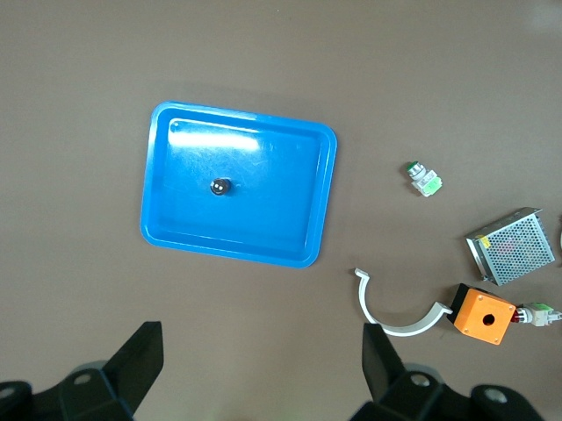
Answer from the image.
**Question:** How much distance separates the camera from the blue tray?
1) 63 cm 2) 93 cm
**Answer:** 1

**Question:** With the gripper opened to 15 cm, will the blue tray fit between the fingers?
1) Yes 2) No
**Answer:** 2

